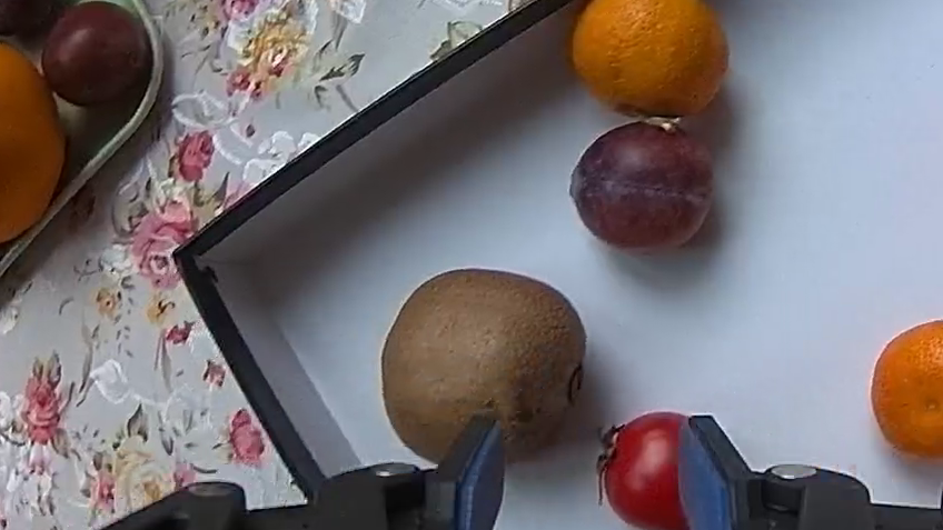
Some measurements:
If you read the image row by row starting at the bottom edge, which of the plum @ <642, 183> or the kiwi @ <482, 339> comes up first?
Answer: the kiwi
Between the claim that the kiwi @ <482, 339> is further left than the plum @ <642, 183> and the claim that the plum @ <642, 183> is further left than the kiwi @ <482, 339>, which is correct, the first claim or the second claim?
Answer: the first claim
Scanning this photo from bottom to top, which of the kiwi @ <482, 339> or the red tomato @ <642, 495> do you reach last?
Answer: the kiwi
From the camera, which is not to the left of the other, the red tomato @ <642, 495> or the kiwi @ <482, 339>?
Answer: the red tomato
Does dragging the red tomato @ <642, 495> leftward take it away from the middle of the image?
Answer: no
